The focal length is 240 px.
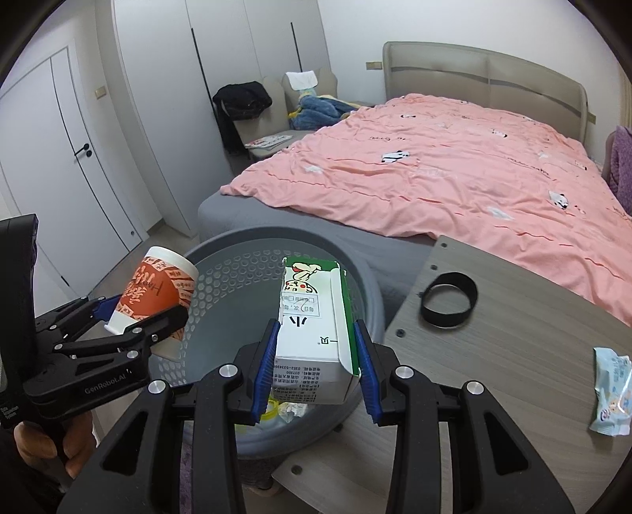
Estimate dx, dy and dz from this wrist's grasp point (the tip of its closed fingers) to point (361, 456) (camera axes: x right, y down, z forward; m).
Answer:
(0.031, 0.101, 0.003)

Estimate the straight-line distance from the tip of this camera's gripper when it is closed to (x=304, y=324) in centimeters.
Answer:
1.7

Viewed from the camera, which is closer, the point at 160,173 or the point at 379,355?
the point at 379,355

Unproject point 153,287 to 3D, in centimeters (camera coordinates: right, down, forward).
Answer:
(-12.1, 1.7, 15.0)

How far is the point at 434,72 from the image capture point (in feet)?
4.418

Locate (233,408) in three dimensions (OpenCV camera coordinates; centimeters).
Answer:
(-2.6, 4.5, 6.4)

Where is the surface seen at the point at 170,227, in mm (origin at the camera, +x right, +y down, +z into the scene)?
(-1216, -315, 1747)

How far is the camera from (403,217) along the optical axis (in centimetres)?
47.9

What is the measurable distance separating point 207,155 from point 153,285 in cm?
160.5

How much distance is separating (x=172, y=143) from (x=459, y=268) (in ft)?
5.285

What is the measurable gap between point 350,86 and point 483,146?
78.77 inches

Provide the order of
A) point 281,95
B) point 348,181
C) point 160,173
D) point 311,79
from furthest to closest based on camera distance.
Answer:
point 311,79 > point 281,95 > point 160,173 > point 348,181

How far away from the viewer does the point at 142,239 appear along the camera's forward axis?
1694mm

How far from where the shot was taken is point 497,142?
75.3cm

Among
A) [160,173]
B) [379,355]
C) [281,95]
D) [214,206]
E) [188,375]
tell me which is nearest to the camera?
[379,355]

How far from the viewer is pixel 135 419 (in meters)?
0.047

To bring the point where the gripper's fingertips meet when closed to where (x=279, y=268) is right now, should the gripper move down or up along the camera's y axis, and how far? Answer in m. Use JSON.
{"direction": "up", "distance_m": 0.032}

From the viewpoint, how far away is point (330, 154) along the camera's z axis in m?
0.802

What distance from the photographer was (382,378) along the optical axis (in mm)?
77

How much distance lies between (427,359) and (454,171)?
0.616 m

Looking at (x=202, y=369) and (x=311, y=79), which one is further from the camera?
(x=311, y=79)

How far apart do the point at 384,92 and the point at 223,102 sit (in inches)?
61.39

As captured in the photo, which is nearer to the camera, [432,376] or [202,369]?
[432,376]

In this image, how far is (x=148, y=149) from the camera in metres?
1.106

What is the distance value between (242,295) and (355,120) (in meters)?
1.125

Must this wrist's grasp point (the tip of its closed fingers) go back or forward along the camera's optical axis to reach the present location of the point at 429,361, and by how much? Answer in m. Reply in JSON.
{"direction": "forward", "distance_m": 0.046}

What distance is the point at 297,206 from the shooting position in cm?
61.2
